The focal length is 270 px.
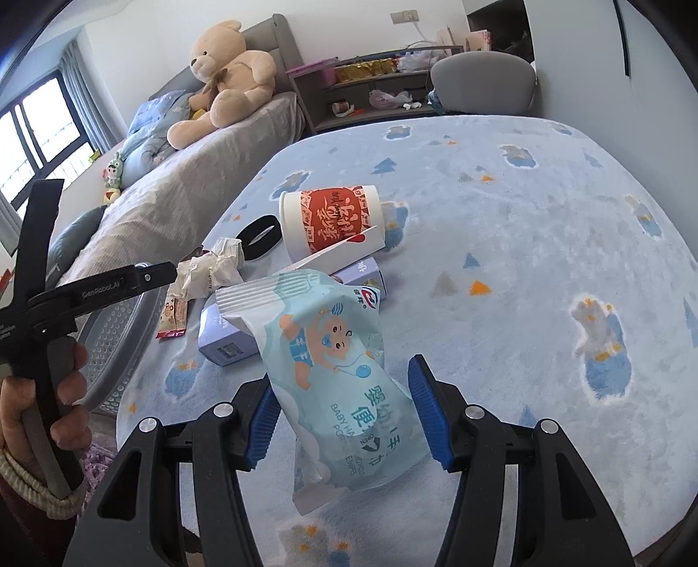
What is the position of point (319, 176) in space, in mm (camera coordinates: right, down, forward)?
(-47, -177, 380)

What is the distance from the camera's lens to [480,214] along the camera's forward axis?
23.4 cm

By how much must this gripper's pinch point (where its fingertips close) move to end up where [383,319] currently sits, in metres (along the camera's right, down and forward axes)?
(0.023, -0.017, 0.063)

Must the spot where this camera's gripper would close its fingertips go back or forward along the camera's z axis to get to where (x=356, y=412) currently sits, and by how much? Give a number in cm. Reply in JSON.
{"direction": "back", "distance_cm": 3.5}

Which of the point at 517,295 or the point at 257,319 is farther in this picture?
the point at 517,295

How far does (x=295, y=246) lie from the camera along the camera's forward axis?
0.21 meters

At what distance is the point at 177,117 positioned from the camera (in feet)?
3.90

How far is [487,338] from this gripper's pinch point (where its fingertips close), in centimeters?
9.4

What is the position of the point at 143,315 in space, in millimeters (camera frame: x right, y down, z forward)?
(-250, 28, 254)

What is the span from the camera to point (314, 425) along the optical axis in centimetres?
8.8

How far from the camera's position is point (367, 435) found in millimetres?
91

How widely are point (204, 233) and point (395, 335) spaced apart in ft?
2.73

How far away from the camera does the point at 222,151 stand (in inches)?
32.98

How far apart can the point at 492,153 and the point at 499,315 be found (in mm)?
280

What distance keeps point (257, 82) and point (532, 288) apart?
161.0 cm

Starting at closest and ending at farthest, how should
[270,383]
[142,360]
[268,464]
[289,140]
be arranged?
1. [270,383]
2. [268,464]
3. [142,360]
4. [289,140]

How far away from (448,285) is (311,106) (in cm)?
132.9

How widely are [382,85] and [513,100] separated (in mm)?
863

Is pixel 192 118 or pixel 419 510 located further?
pixel 192 118

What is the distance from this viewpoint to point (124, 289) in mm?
125

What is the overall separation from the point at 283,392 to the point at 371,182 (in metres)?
0.30

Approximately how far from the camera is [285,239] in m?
0.20

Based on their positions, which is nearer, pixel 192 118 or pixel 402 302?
pixel 402 302

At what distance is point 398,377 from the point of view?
0.16m

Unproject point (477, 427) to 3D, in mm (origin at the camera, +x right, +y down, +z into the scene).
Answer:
(38, 40, 65)

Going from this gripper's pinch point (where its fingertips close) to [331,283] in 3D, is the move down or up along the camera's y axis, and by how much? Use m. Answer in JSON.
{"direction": "up", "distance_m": 0.040}

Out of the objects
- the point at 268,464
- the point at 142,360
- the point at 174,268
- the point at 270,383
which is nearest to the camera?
the point at 270,383
